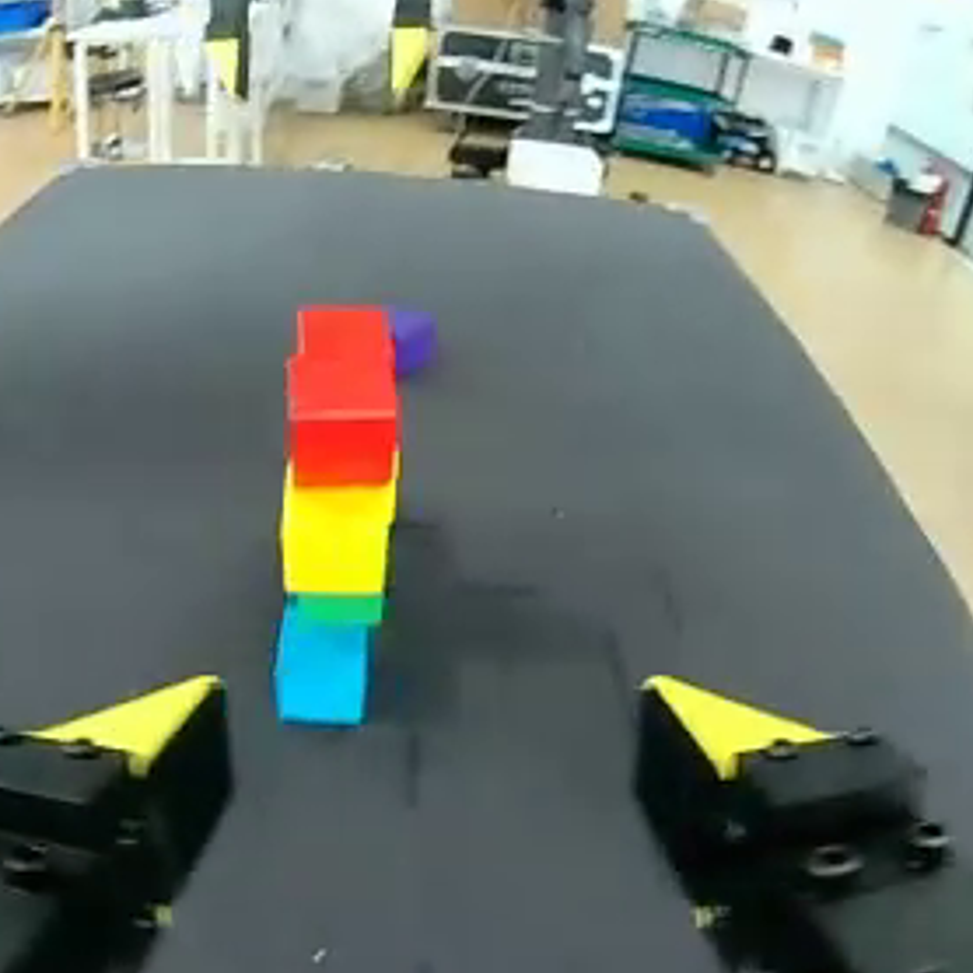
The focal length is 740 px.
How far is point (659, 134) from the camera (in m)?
3.80
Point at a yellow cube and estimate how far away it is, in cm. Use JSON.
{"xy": [334, 523], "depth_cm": 21.6}
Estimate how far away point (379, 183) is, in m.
0.69
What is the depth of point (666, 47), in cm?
376.0
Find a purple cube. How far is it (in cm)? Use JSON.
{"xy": [411, 327], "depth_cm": 42.6}
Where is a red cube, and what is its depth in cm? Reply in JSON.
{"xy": [341, 397], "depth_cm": 21.0}
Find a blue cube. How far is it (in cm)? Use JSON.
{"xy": [316, 659], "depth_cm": 23.9}
